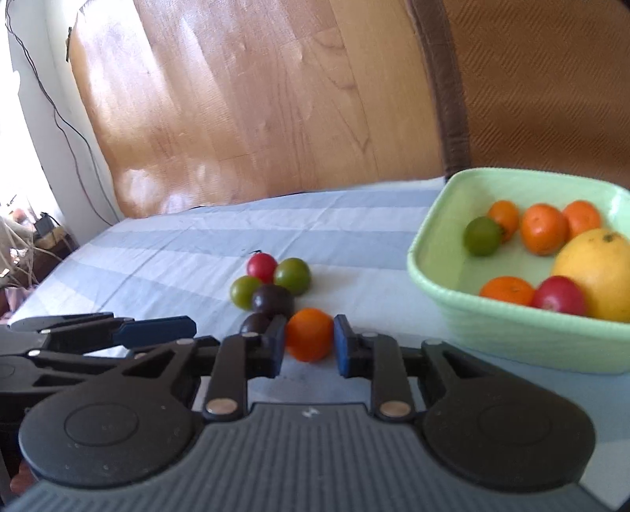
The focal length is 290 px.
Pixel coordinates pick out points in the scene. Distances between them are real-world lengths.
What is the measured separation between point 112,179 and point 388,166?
699 millimetres

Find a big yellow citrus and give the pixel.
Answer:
(598, 268)

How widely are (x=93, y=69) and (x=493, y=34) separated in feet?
2.504

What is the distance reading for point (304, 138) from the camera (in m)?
0.394

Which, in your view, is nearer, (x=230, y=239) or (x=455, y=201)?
(x=455, y=201)

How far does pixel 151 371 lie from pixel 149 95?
56.7 cm

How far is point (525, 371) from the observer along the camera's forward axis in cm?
11.3

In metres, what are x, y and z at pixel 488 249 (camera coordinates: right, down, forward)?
(0.129, -0.002, 0.186)

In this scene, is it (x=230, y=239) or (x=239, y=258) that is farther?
(x=230, y=239)

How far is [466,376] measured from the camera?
0.231 feet

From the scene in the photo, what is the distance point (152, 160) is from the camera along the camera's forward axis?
54.2cm

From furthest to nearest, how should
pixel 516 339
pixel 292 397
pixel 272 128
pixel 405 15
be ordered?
pixel 272 128, pixel 405 15, pixel 292 397, pixel 516 339

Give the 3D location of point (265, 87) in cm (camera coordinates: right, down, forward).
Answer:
(-6.6, -23.5, 36.6)

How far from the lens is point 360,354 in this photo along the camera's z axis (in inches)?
3.78

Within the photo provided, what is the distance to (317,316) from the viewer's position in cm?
14.6

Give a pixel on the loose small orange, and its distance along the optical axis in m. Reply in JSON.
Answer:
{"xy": [308, 333], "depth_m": 0.141}

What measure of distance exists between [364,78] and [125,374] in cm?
36.9

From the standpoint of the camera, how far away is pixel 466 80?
0.249 m

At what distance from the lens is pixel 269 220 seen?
37.2 centimetres

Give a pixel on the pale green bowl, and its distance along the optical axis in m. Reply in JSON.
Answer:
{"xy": [512, 331], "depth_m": 0.102}
